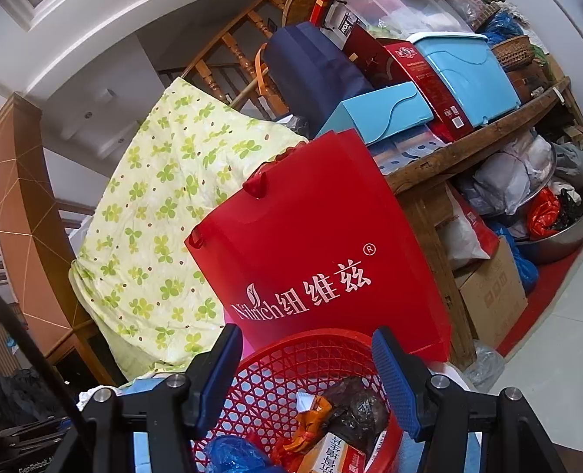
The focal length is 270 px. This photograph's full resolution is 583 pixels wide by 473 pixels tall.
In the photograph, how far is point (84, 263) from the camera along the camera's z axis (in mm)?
1156

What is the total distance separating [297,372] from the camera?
0.299 metres

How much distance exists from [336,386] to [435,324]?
0.145m

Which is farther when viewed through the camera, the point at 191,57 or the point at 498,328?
the point at 191,57

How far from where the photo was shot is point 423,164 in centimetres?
50.0

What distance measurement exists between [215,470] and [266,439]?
115 millimetres

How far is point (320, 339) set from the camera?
27.8cm

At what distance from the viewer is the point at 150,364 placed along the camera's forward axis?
3.609 ft

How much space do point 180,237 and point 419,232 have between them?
1.051 metres

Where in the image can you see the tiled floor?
(581, 343)

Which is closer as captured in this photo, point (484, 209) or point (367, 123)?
point (367, 123)

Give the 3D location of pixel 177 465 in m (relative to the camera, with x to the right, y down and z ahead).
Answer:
(-0.028, 0.052, 0.040)

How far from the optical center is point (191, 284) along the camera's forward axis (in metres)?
1.176

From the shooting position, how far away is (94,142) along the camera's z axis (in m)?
2.545

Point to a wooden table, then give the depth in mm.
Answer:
(474, 146), 525 mm

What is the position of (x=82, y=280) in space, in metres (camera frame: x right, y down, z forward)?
(-1.151, 0.211, 1.118)

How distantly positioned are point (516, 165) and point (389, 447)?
1.025 m

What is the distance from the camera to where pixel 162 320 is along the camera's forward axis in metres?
1.109

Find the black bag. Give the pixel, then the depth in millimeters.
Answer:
(356, 411), 202 millimeters

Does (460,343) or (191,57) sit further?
(191,57)

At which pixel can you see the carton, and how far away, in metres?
[329, 462], 0.152 metres
